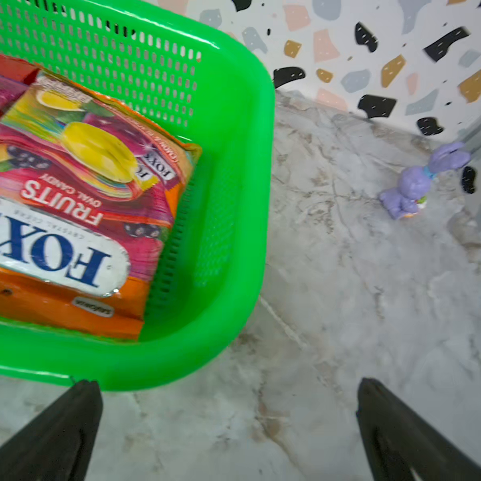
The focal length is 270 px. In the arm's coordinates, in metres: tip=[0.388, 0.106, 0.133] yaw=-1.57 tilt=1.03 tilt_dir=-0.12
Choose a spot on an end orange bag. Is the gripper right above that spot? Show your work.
End orange bag: at (32, 239)
Going straight down, the gripper lands at: (197, 405)
Error right in the picture ≈ -0.103 m
Error up in the picture ≈ 0.069 m
Picture right, in the arm's axes = (cos(yaw), sin(yaw)) = (cos(-1.57), sin(-1.57)) = (0.001, -1.000)
Picture up, in the arm's axes = (-sin(yaw), cos(yaw)) = (1.000, 0.001)
Move = error right × picture right + error up × picture up = -0.103 × (0.001, -1.000) + 0.069 × (1.000, 0.001) = (0.069, 0.103) m
New position = tip + move = (0.388, 0.106) + (0.069, 0.103) = (0.457, 0.209) m
Distance to move = √(0.069² + 0.103²) = 0.124 m
Lined up (within 0.02 m)? 0.124 ≥ 0.02, so no
